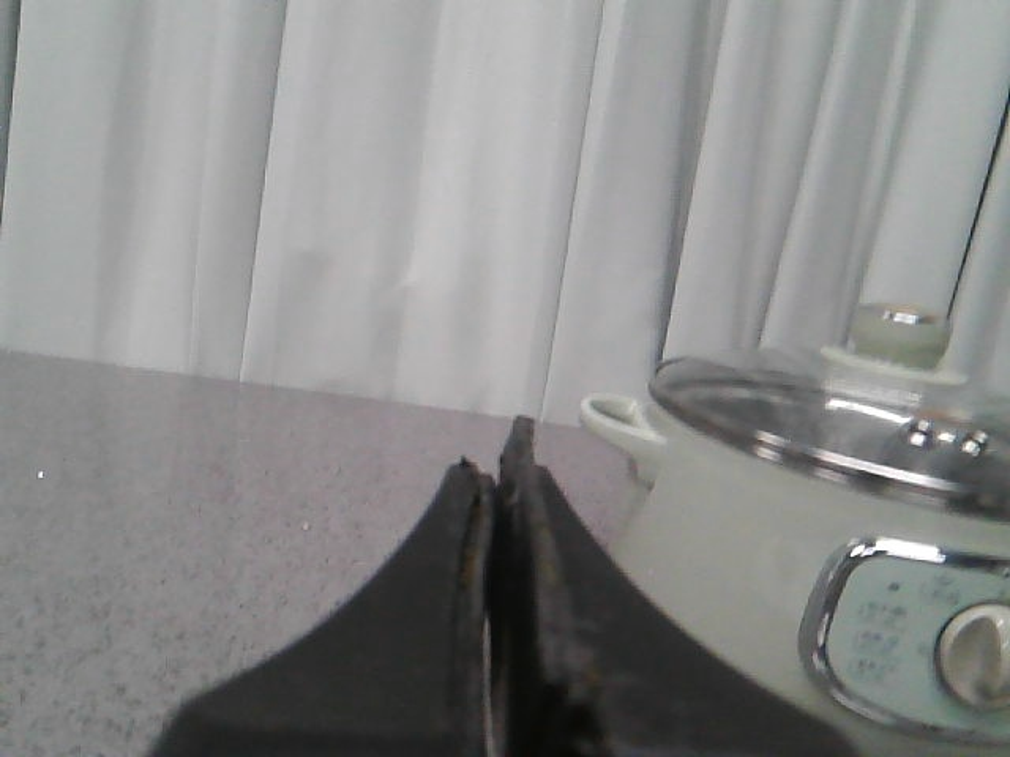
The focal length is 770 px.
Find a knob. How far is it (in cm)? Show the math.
Location: (972, 650)
Opposite edges: (973, 607), (973, 705)
Apparent span = 705 − 607 = 98 px
Real span ≈ 3.8 cm
Distance from the camera = focal length × real span / apparent span = 770 × 3.8 / 98 = 29.9 cm
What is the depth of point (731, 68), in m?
0.737
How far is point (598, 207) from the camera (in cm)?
76.9
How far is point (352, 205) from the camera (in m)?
0.768
